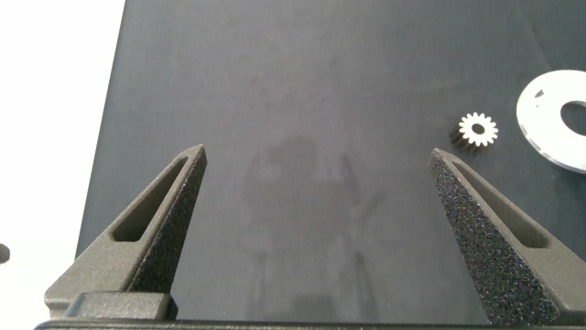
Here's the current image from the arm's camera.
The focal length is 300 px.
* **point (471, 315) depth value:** 29.4cm
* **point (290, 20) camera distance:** 44.3cm
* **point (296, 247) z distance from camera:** 32.5cm
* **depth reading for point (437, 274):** 30.9cm
